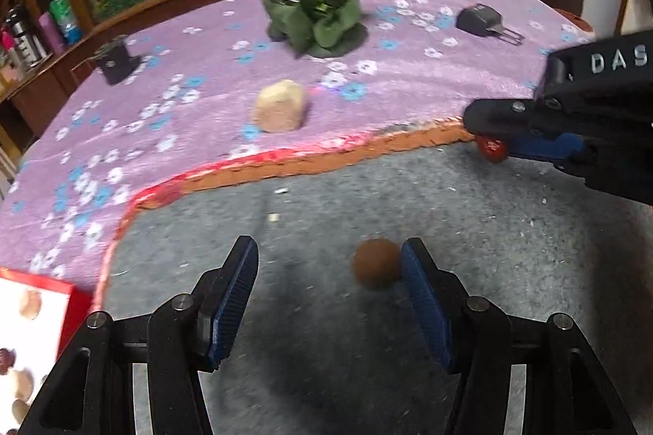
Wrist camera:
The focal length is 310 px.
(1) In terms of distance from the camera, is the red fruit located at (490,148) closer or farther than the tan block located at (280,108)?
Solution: Closer
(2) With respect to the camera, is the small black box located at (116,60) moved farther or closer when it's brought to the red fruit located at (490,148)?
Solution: Closer
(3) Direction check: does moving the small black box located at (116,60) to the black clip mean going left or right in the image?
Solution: Right
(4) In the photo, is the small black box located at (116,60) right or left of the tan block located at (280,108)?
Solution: Left
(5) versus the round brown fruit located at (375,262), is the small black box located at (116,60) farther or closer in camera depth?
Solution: Farther
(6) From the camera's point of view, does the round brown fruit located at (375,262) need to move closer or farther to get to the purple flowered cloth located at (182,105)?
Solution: Farther
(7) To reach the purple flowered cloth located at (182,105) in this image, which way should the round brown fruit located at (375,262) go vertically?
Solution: Up
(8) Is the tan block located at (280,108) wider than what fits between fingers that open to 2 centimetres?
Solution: Yes
